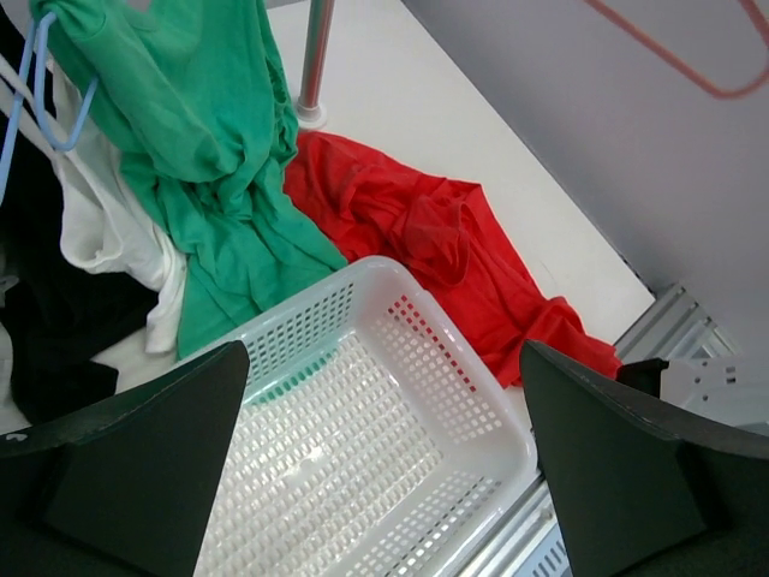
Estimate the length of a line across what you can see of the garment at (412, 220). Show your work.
True size ≈ 45.3 cm
Edge pixels: (306, 133), (591, 367)
Size in pixels = √((591 - 306)² + (367 - 133)²) = 369 px
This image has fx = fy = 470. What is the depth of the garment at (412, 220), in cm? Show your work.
Depth = focal length × true size / size in pixels = 470 × 45.3 / 369 = 57.7 cm
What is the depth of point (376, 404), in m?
0.522
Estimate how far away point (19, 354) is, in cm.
40.6
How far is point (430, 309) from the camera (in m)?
0.471
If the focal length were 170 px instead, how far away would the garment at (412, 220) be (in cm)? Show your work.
Depth = focal length × true size / size in pixels = 170 × 45.3 / 369 = 20.9 cm
